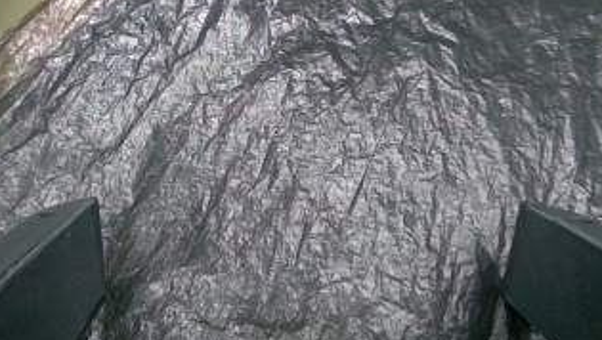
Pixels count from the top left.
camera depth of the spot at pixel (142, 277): 90 mm.
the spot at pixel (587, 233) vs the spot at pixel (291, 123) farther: The spot at pixel (291, 123).
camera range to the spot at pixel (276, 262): 107 mm.
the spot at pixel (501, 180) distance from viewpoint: 120 mm.
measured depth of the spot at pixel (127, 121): 100 mm.
